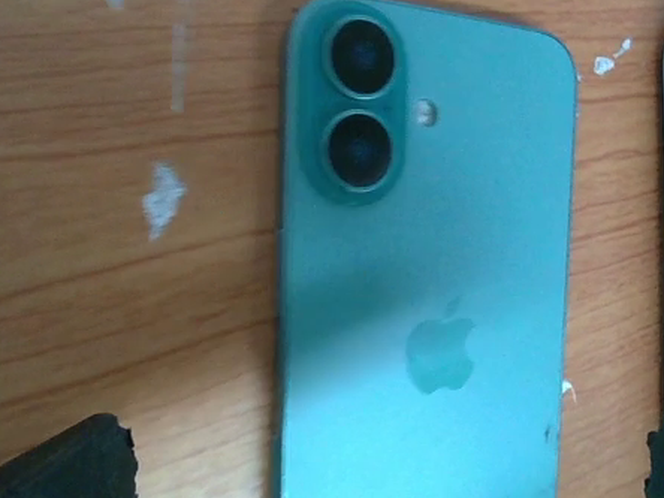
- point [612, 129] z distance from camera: 14.8 cm
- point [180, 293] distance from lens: 11.3 cm
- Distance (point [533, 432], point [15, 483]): 10.9 cm
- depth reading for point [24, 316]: 10.4 cm
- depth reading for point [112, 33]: 10.5 cm
